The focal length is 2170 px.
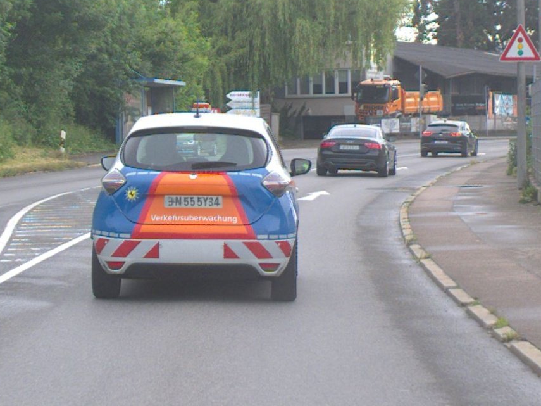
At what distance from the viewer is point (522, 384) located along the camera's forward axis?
495 inches

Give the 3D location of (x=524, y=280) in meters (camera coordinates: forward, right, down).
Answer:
(19.68, 2.29, 0.70)

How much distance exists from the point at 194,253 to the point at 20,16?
176 ft

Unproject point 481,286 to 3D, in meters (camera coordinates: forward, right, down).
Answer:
(19.04, 1.84, 0.72)

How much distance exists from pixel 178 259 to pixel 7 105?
5102 cm

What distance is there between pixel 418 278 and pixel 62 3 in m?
54.6

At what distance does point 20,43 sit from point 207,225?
5289 cm

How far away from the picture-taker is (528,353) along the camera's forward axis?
14.2 metres

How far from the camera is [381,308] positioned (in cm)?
1746

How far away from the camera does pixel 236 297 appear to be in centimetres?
1698

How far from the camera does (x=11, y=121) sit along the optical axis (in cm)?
6625

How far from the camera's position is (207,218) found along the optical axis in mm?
16905

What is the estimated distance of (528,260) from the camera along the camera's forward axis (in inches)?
883

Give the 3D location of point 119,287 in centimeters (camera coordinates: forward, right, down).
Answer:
(1700, -119, 66)

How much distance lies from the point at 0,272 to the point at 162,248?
3.78 meters

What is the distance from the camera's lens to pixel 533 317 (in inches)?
642

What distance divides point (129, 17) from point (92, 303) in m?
57.5

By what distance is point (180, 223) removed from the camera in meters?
17.0
